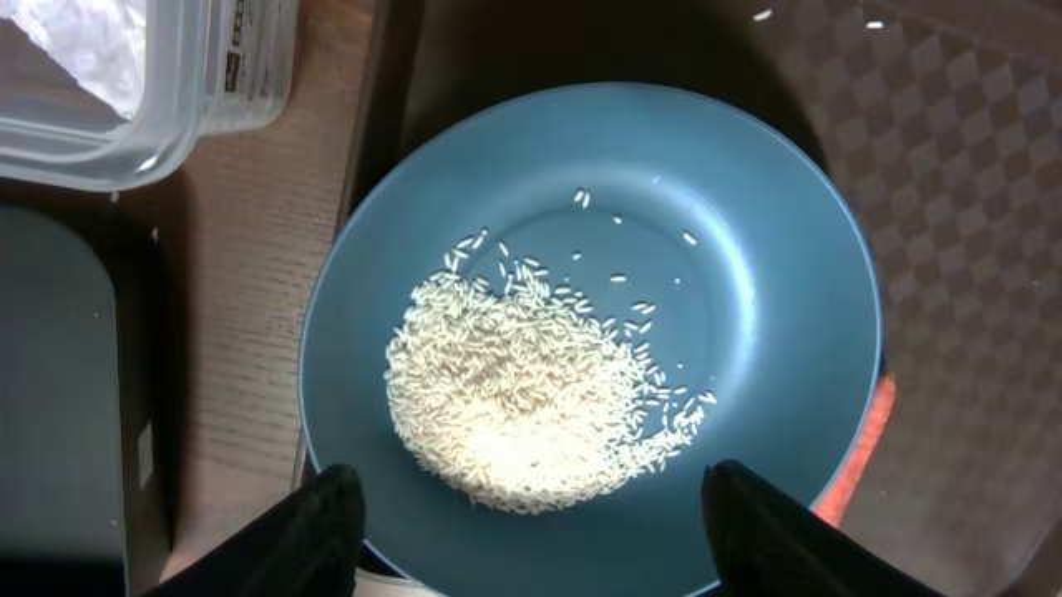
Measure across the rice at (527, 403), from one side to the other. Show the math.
Real span: about 9.4 cm
Edges: (469, 494), (583, 317)
Span in the image = sqrt((583 - 469)^2 + (494 - 317)^2) = 211 px
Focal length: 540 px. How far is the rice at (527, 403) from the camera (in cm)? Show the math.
Distance = focal length * real span / span in the image = 540 * 9.4 / 211 = 24.1 cm
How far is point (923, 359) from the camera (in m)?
0.253
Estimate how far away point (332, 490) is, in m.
0.082
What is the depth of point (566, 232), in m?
0.213
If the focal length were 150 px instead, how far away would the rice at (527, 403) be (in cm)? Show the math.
Distance = focal length * real span / span in the image = 150 * 9.4 / 211 = 6.7 cm
